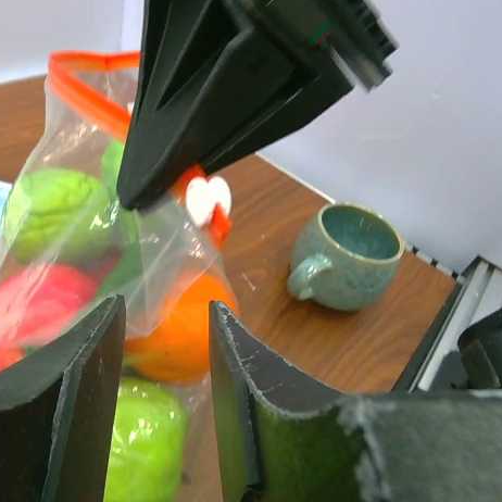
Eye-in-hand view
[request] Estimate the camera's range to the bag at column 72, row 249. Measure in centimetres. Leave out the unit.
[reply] 18.5
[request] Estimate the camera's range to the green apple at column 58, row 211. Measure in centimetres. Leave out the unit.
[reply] 18.5
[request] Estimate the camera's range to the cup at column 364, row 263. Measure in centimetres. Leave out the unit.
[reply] 40.3
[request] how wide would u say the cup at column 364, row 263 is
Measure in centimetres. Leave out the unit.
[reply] 10.1
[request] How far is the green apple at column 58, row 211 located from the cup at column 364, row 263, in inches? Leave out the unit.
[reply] 12.4
